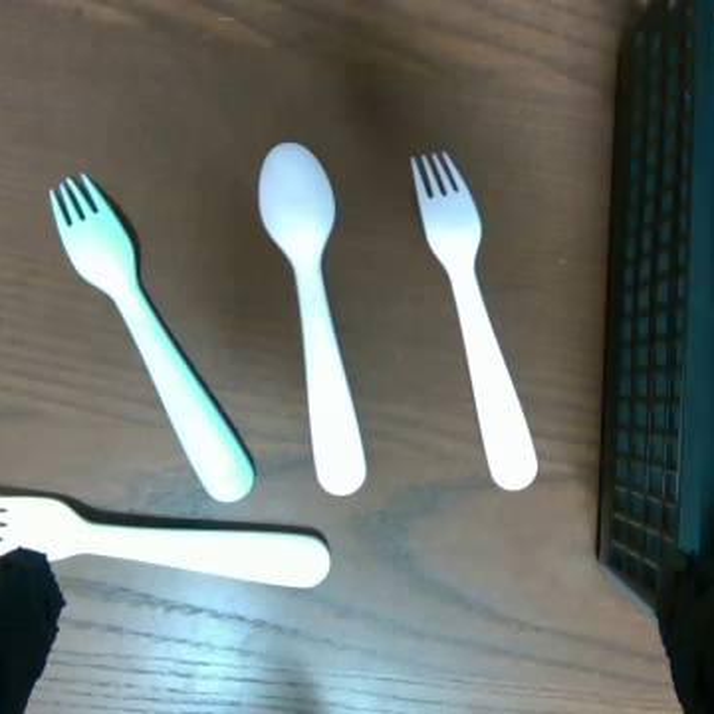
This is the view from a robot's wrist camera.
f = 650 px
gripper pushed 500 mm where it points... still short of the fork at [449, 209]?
nope
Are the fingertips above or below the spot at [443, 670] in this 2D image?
above
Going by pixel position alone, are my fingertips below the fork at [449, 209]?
yep
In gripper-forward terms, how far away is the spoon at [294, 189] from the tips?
220 mm
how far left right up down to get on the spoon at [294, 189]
24 mm left / 13 mm up
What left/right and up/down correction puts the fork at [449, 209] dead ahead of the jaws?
46 mm right / 4 mm up
